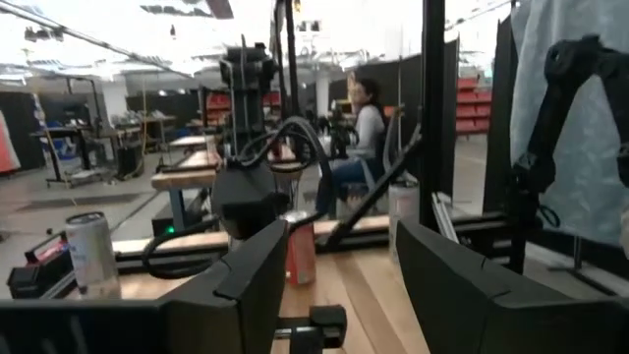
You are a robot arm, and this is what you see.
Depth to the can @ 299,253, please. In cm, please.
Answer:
54.5 centimetres
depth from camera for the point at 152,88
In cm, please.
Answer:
506.5 centimetres
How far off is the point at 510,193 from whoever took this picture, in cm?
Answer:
75.3 centimetres
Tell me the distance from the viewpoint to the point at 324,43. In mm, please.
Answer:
4814 millimetres
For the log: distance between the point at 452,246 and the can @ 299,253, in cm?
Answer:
47.9 centimetres
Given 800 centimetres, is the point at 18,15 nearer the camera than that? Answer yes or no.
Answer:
Yes
